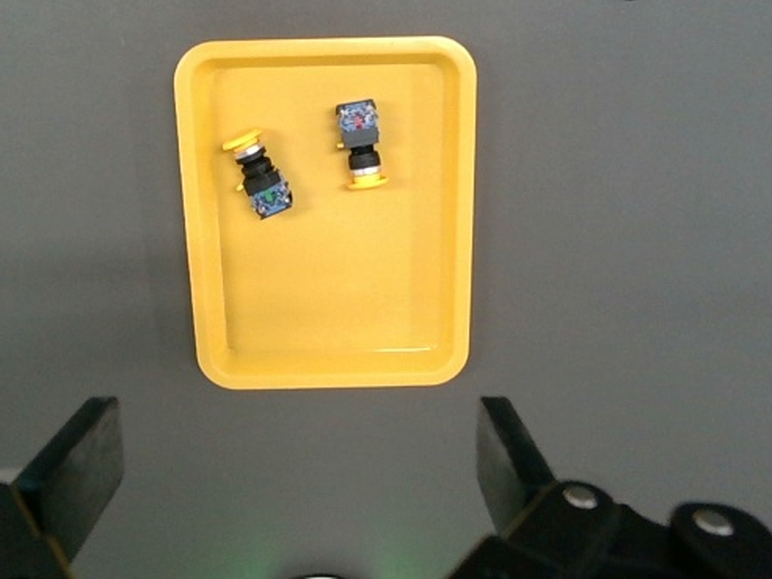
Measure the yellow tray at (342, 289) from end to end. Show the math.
Physical span ≈ 33.4 cm
Edge pixels: (325, 40), (333, 387)
Span in the image = √((333 − 325)² + (387 − 40)²) = 347 px
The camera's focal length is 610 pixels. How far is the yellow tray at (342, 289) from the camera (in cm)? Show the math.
Distance from the camera = focal length × physical span ÷ span in the image = 610 × 33.4 ÷ 347 = 58.7 cm
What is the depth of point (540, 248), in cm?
59.5
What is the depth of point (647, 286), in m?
0.602
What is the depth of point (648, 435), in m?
0.640
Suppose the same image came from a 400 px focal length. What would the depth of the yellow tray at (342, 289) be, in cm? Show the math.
Distance from the camera = focal length × physical span ÷ span in the image = 400 × 33.4 ÷ 347 = 38.5 cm
